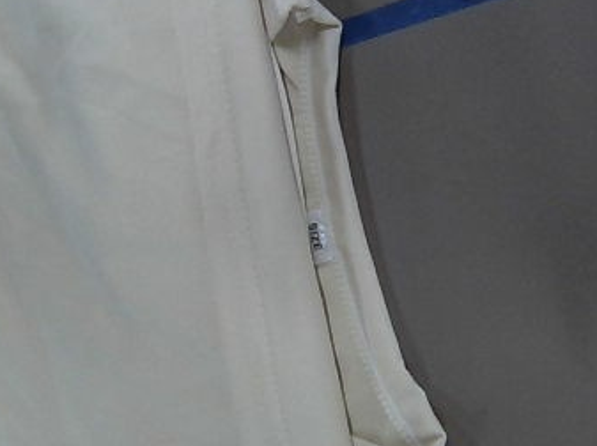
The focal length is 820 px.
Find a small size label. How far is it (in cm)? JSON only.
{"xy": [319, 232], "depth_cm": 29.7}
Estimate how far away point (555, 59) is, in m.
0.261
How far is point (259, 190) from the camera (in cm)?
30.0
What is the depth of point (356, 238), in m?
0.292
